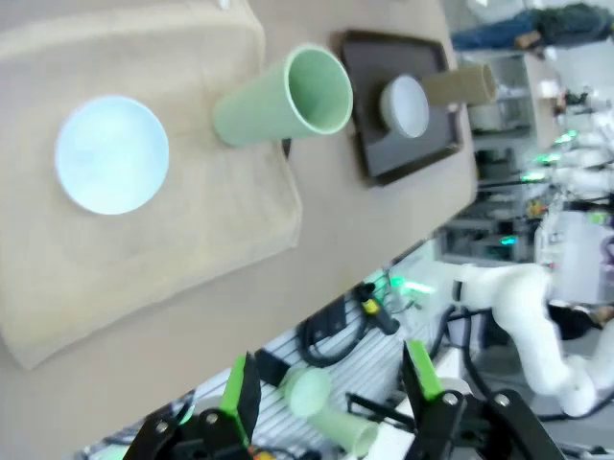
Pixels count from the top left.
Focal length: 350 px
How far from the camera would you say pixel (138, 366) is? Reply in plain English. In this image, the depth of pixel (138, 366) is roughly 15.4 inches.
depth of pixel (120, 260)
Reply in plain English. Pixel (120, 260) lies at roughly 13.8 inches from the camera.
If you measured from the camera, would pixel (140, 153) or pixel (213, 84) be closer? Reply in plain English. Checking pixel (140, 153) against pixel (213, 84), the one with less depth is pixel (140, 153).
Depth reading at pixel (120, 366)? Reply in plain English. The z-distance from the camera to pixel (120, 366) is 14.6 inches.
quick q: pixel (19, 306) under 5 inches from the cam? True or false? false
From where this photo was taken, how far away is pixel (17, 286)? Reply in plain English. Seen from the camera, pixel (17, 286) lies at a depth of 10.3 inches.
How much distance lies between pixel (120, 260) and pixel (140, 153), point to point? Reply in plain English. The Euclidean distance from pixel (120, 260) to pixel (140, 153) measures 4.7 inches.
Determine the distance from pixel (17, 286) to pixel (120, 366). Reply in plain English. distance from pixel (17, 286) to pixel (120, 366) is roughly 6.6 inches
